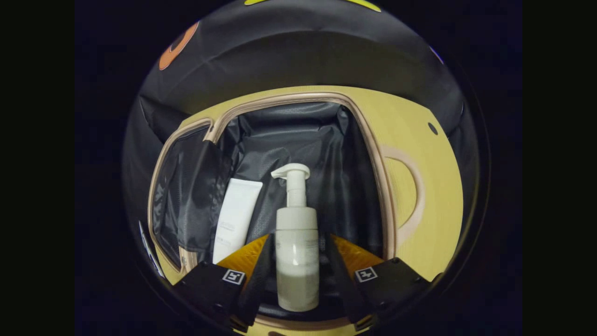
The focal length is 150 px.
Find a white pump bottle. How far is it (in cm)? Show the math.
Pixel: (297, 237)
Edges: (275, 238), (318, 236)
Apparent span = sqrt((318 - 275)^2 + (238 - 236)^2) = 43 px
Actual span ≈ 3.6 cm
Depth = focal length * actual span / apparent span = 150 * 3.6 / 43 = 12.6 cm
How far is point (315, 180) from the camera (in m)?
0.227
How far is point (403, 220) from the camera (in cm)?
21.1
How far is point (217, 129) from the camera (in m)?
0.223
